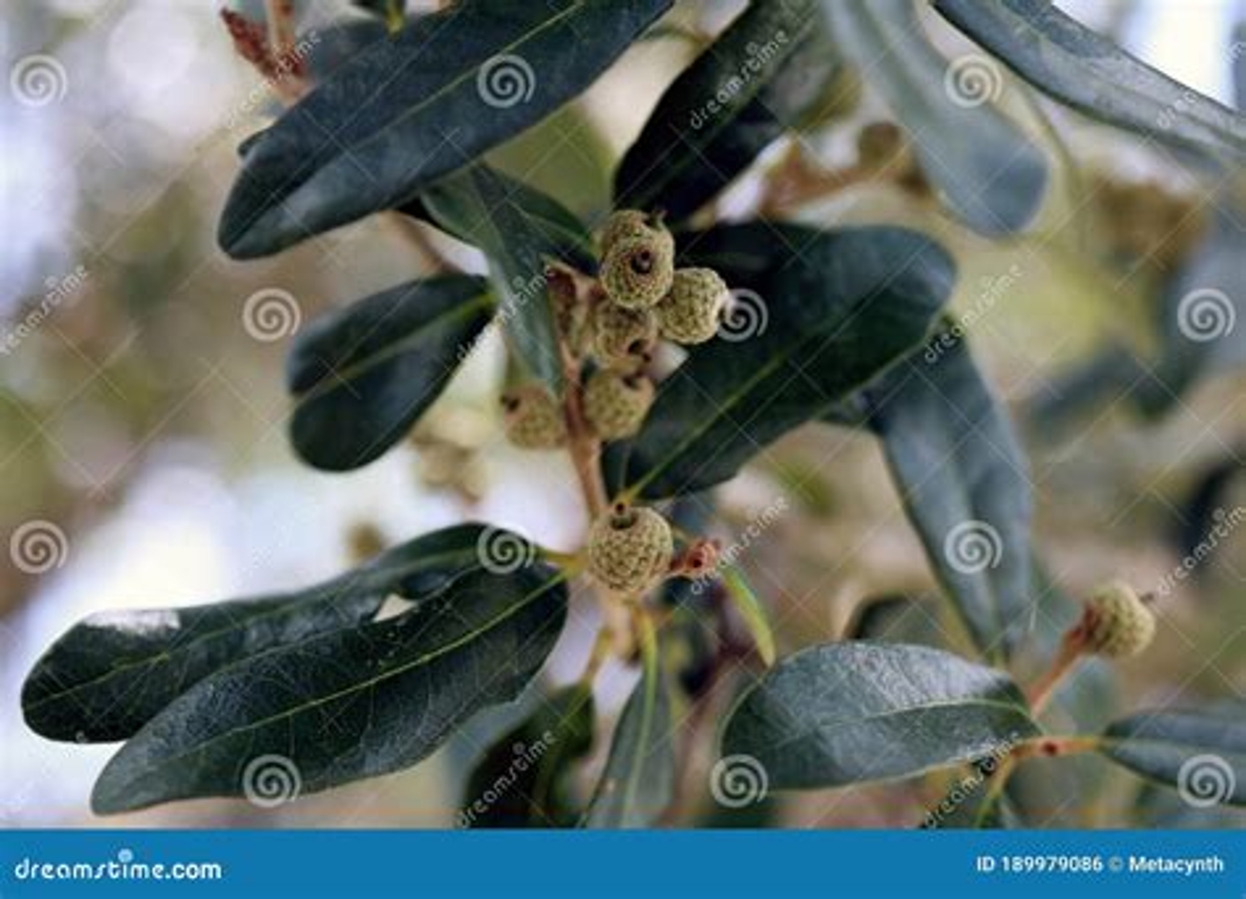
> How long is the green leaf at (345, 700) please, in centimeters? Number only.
6.3
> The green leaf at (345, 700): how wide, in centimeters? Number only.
1.8
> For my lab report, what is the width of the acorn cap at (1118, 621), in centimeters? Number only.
1.0
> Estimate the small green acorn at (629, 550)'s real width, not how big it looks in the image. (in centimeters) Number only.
1.1
